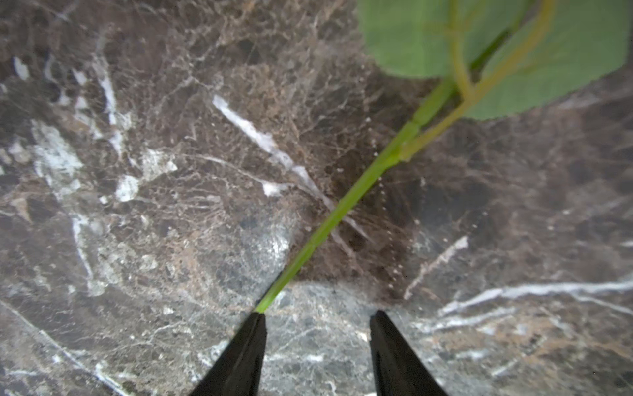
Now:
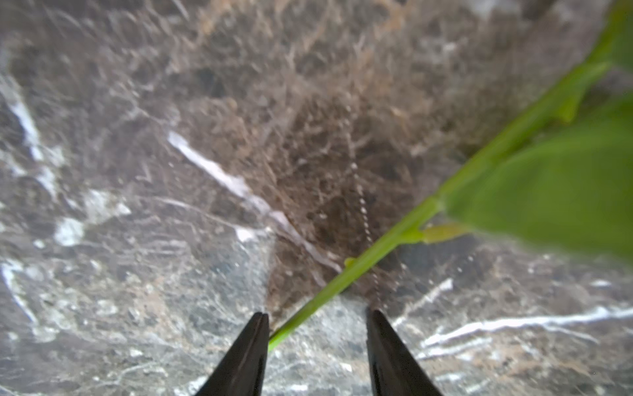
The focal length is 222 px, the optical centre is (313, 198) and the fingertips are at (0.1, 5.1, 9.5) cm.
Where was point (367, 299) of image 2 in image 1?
[382, 257]
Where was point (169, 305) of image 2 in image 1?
[201, 261]
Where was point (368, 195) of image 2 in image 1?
[381, 148]
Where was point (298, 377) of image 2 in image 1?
[314, 346]
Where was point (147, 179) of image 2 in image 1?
[193, 138]
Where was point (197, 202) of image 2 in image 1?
[232, 158]
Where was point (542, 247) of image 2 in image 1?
[560, 201]
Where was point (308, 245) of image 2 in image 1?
[326, 199]
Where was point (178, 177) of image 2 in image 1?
[218, 136]
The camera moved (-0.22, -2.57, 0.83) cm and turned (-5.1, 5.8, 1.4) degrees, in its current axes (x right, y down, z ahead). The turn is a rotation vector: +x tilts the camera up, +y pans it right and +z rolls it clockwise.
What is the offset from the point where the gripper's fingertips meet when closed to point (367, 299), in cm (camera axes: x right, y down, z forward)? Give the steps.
Same point in image 1: (382, 257)
Lens distortion: small
With the camera's turn undone = (382, 257) rotated by (5.1, -5.8, -1.4) degrees = (358, 234)
Parallax in y = 234 - 299 = -65 px
Pixels from centre = 234 - 198 = 36 px
Depth = (focal length * move down - pixels from centre * move ahead) / parallax = (222 * (-2.57) - 36 * 0.83) / (-65) = (-570.54 - 29.88) / (-65) = -600.42 / (-65) = 9.2 cm
Right of the camera: about 2.2 cm
Down from the camera: about 3.9 cm
Offset = (right, down, depth) - fingertips = (2.2, 3.9, 9.2) - (0.1, 5.1, 9.5) = (2.1, -1.2, -0.3) cm
Would closing now pinch that exact spot? maybe
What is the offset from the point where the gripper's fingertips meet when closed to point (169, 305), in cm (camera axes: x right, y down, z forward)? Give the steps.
Same point in image 1: (201, 261)
Lens distortion: small
With the camera's turn undone = (201, 261) rotated by (5.1, -5.8, -1.4) degrees = (176, 246)
Parallax in y = 246 - 305 = -59 px
Pixels from centre = 246 - 198 = 48 px
Depth = (focal length * move down - pixels from centre * move ahead) / parallax = (222 * (-2.57) - 48 * 0.83) / (-59) = (-570.54 - 39.84) / (-59) = -610.38 / (-59) = 10.3 cm
Right of the camera: about -6.7 cm
Down from the camera: about 4.7 cm
Offset = (right, down, depth) - fingertips = (-6.7, 4.7, 10.3) - (0.1, 5.1, 9.5) = (-6.8, -0.4, 0.8) cm
Would closing now pinch that exact spot? no
